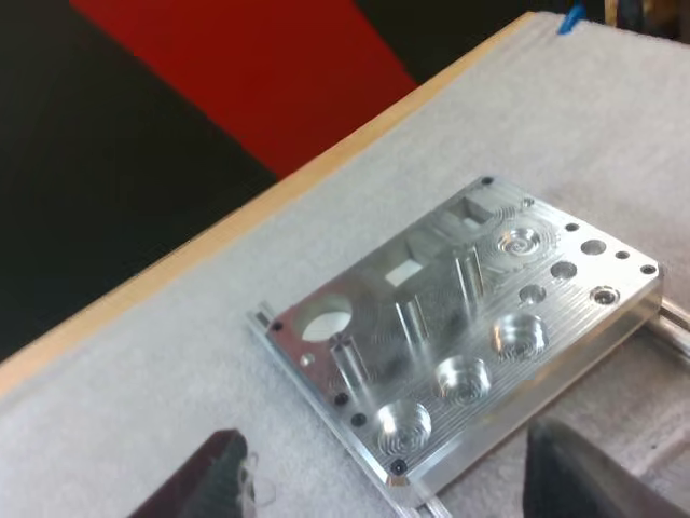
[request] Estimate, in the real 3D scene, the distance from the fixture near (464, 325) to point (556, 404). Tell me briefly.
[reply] Looks like 8.4 centimeters.
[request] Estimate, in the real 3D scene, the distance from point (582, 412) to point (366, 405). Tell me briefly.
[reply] Looks like 14.9 centimeters.
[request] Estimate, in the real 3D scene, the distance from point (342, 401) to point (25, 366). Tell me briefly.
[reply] Looks like 36.6 centimeters.
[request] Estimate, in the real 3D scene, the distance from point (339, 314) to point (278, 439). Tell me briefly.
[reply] Looks like 10.4 centimeters.
